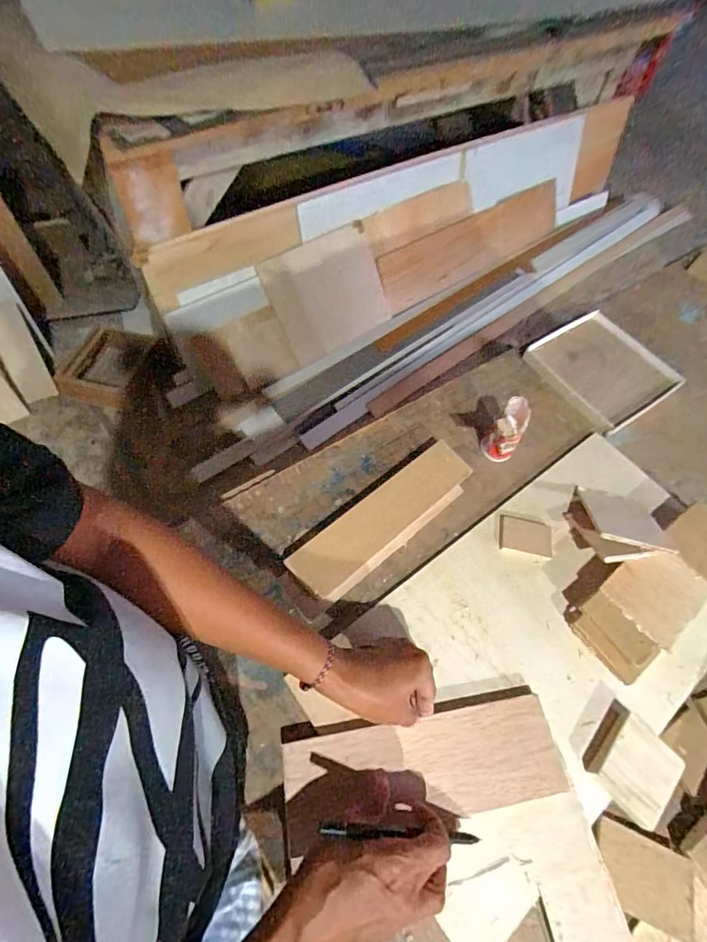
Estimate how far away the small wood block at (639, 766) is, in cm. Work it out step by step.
Opposite edges: (594, 734), (678, 808)
Actual size ≈ 10.0 cm
Apparent size = √((678 − 594)² + (808 − 734)²) = 112 px
Focal length ≈ 450 px
Depth = focal length × actual size ÷ apparent size = 450 × 10.0 ÷ 112 = 40.2 cm
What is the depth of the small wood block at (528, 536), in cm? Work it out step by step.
Opposite edges: (498, 530), (552, 543)
Actual size ≈ 6.3 cm
Apparent size = √((552 − 498)² + (543 − 530)²) = 56 px
Depth = focal length × actual size ÷ apparent size = 450 × 6.3 ÷ 56 = 50.6 cm
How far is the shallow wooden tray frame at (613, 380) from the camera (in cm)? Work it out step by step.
Opposite edges: (559, 327), (648, 410)
Actual size ≈ 17.5 cm
Apparent size = √((648 − 559)² + (410 − 327)²) = 122 px
Depth = focal length × actual size ÷ apparent size = 450 × 17.5 ÷ 122 = 64.5 cm
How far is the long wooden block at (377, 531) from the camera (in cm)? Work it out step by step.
Opposite edges: (304, 585), (459, 456)
Actual size ≈ 22.8 cm
Apparent size = √((459 − 304)² + (585 − 456)²) = 202 px
Depth = focal length × actual size ÷ apparent size = 450 × 22.8 ÷ 202 = 50.8 cm
